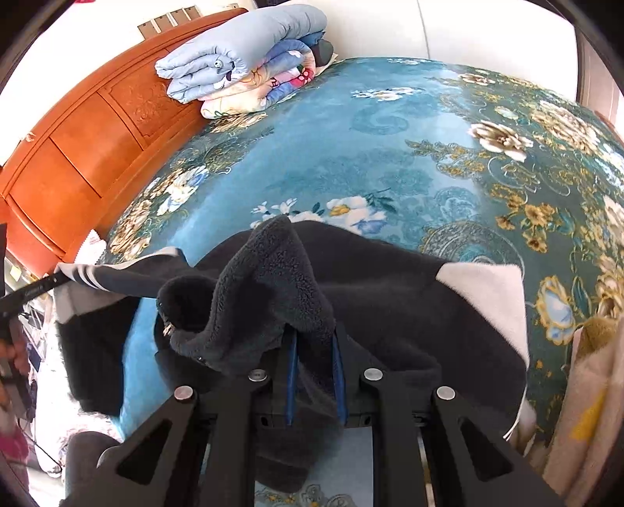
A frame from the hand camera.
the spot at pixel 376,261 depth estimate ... 23.0 cm
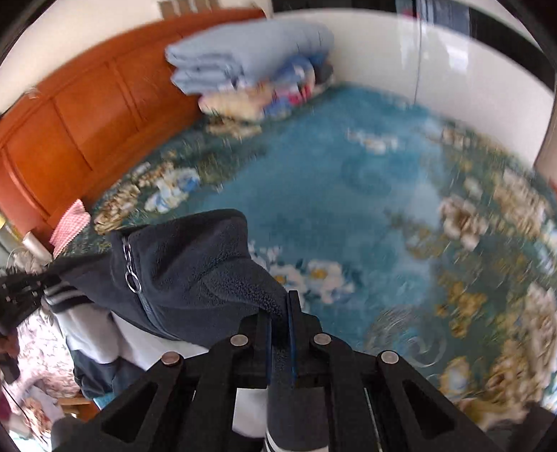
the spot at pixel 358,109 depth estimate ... 83.6 cm
